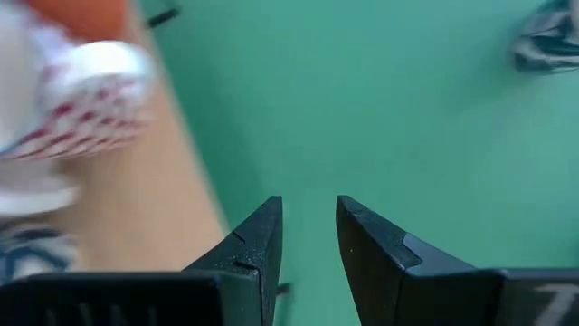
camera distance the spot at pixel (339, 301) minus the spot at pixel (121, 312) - 335 mm.
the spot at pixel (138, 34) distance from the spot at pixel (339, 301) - 366 mm.
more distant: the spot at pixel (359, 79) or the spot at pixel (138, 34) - The spot at pixel (359, 79).
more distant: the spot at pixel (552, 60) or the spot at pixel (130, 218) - The spot at pixel (552, 60).
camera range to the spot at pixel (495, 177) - 352 mm.
